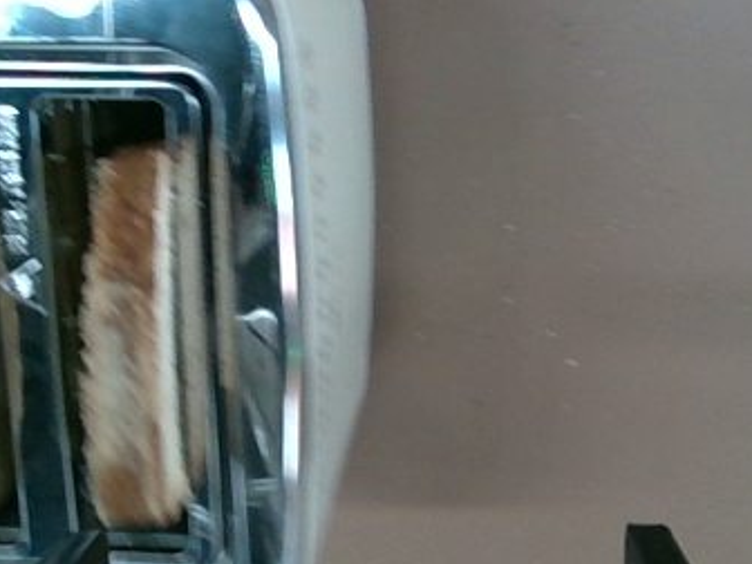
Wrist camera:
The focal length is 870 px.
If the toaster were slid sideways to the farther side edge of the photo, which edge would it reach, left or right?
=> right
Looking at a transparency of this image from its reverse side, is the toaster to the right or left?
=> right
